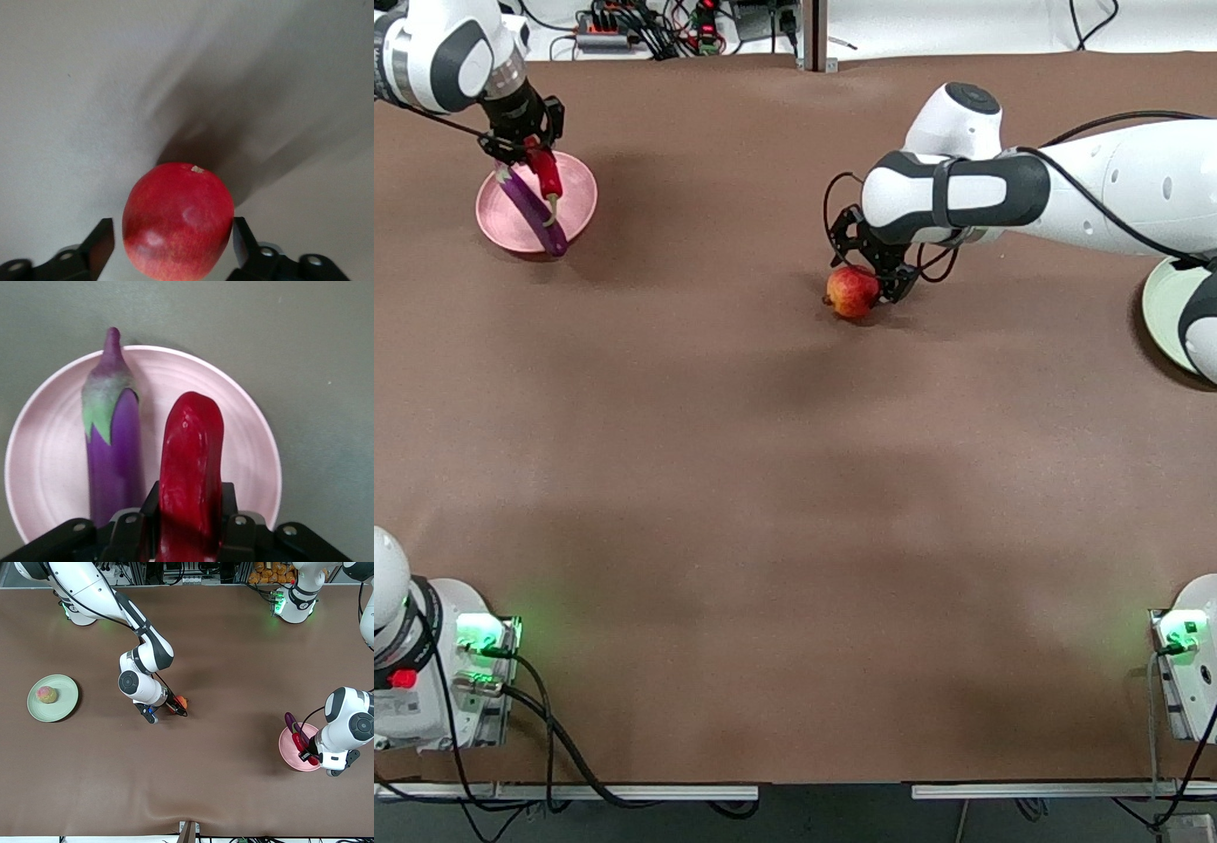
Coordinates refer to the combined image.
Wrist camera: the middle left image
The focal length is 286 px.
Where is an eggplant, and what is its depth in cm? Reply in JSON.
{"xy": [112, 442], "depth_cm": 17.3}
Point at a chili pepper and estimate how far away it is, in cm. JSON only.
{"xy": [188, 479], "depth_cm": 12.1}
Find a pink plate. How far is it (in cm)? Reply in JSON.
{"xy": [46, 442], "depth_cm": 21.5}
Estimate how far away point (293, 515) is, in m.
0.236
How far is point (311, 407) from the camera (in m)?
0.225
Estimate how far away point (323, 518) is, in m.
0.237
